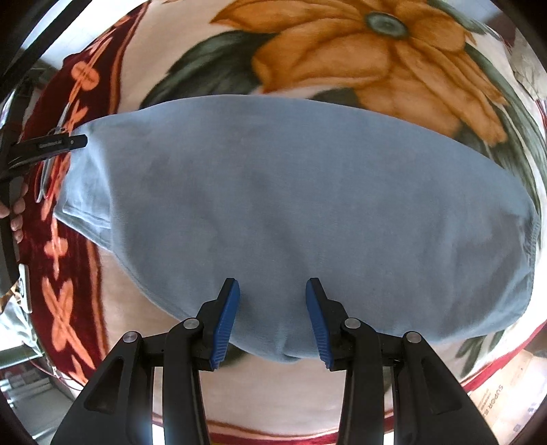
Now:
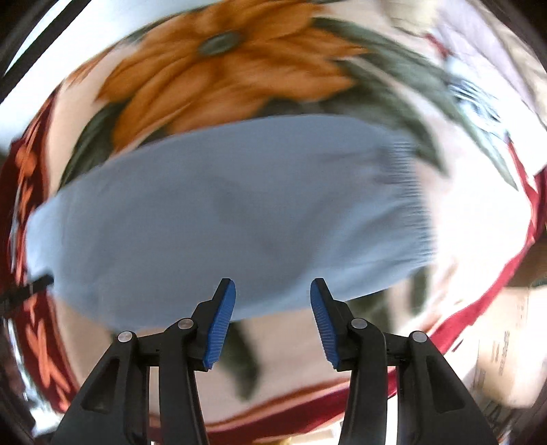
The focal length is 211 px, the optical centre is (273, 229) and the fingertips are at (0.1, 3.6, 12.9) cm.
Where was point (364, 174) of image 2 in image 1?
[521, 239]
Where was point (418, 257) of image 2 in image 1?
[521, 314]
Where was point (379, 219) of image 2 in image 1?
[522, 282]
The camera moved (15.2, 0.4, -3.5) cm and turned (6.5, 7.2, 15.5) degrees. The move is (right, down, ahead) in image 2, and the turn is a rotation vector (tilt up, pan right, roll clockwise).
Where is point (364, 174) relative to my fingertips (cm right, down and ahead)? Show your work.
Same point in image 1: (521, 239)
Lens distortion: too large to triangulate
Depth by eye ≈ 16.2 cm
Right of the camera ≈ 7.7 cm
Down from the camera ≈ -4.7 cm
From the fingertips = (right, down, depth) - fingertips = (7.7, -4.7, 16.2) - (0.1, 3.6, 12.9) = (7.6, -8.3, 3.3) cm
Between the fingers? no
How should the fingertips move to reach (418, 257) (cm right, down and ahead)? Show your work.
Same point in image 1: (521, 314)
Lens distortion: too large to triangulate
Depth by eye ≈ 14.3 cm
Right of the camera ≈ 11.9 cm
Down from the camera ≈ 2.3 cm
From the fingertips = (right, down, depth) - fingertips = (11.9, 2.3, 14.3) - (0.1, 3.6, 12.9) = (11.8, -1.3, 1.4) cm
Between the fingers? no
